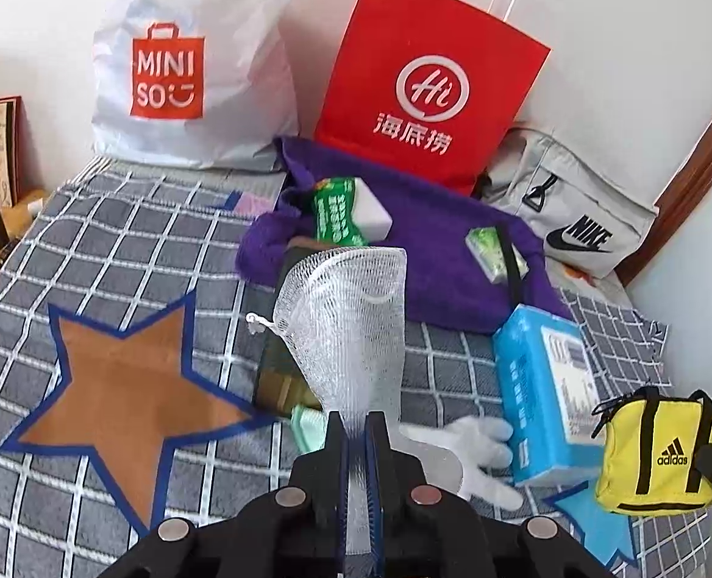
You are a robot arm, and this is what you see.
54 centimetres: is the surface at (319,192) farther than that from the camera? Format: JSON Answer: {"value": false}
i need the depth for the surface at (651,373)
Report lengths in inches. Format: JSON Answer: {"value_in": 17.9}
